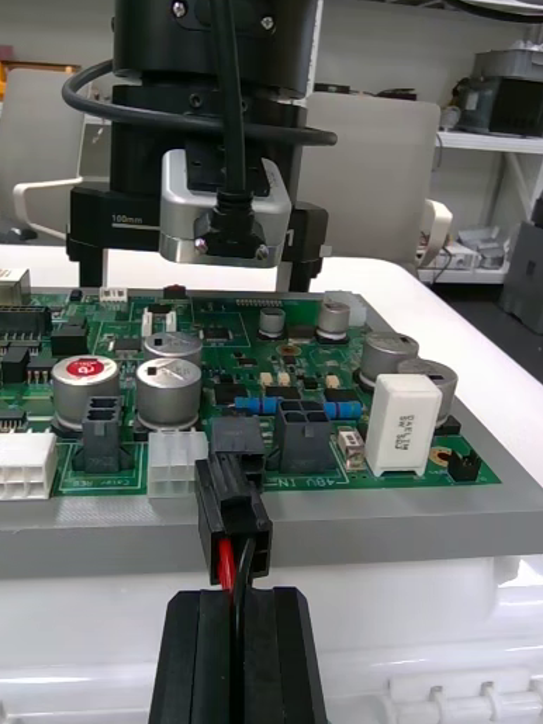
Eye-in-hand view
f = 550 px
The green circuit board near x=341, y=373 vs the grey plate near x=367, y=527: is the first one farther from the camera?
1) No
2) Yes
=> 2) Yes
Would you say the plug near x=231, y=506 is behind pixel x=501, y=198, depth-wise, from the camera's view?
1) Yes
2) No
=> 2) No
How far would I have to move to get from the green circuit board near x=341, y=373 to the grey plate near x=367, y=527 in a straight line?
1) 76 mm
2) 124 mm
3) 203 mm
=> 1) 76 mm
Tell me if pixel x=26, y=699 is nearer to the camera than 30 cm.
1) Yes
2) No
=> 1) Yes
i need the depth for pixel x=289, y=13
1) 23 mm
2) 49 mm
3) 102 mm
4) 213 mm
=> 4) 213 mm
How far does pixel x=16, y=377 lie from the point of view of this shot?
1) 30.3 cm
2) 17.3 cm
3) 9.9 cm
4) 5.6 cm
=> 2) 17.3 cm
